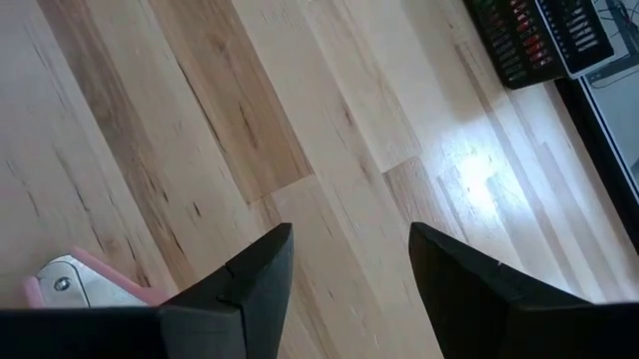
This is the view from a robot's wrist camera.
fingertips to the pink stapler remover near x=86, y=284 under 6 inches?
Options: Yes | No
Yes
